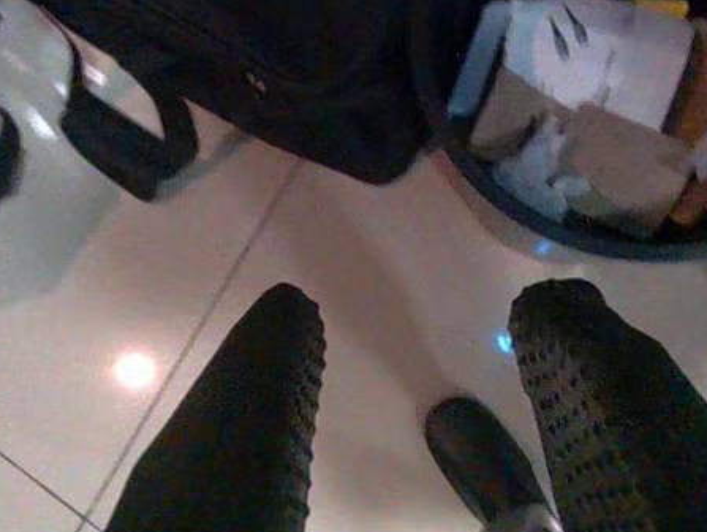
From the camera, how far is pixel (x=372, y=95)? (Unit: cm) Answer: 37.1 cm.
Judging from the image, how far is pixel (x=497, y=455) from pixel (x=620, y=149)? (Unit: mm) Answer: 281 mm.
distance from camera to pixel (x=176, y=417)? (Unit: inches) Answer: 2.9 in.
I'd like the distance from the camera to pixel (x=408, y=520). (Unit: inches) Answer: 23.0 in.
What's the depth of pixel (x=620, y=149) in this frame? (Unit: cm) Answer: 39.4 cm.
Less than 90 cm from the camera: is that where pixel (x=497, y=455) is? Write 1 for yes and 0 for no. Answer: 1
